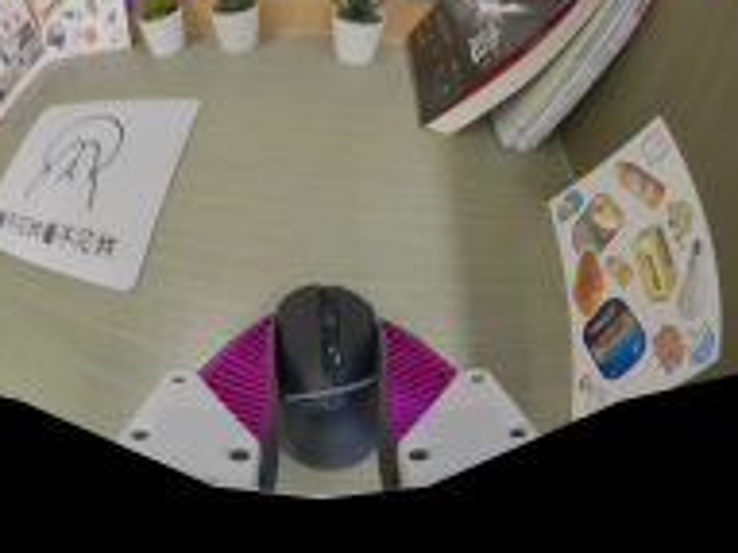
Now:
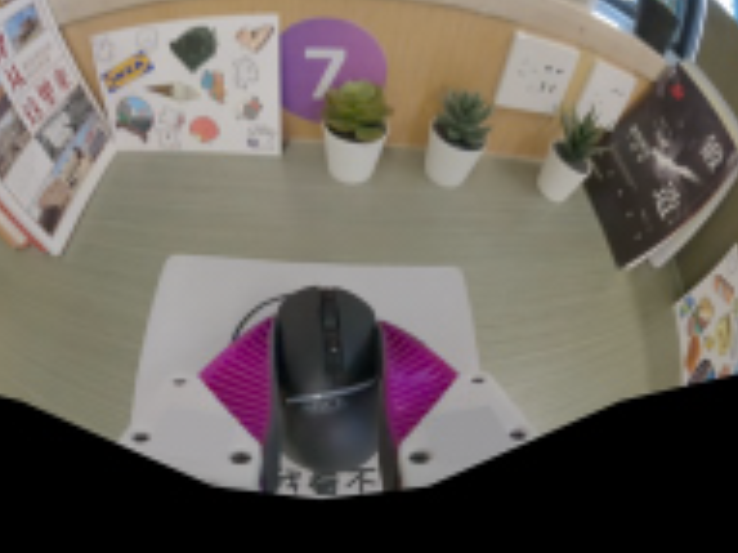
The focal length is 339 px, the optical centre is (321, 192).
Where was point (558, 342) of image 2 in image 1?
[277, 169]
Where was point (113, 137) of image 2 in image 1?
[46, 51]
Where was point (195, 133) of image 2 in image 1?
[85, 39]
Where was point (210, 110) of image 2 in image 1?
[92, 22]
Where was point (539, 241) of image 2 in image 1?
[303, 88]
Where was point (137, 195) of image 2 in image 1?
[47, 81]
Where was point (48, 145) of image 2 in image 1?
[3, 56]
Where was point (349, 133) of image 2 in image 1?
[153, 18]
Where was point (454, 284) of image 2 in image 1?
[190, 110]
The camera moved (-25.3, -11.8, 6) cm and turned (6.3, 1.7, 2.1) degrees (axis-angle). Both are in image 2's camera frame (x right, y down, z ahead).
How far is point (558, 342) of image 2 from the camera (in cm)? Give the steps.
In image 1: (277, 169)
Lens distortion: too large to triangulate
Estimated depth: about 21.9 cm
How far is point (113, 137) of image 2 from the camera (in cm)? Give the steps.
In image 1: (46, 51)
Lens distortion: too large to triangulate
Estimated depth: about 34.6 cm
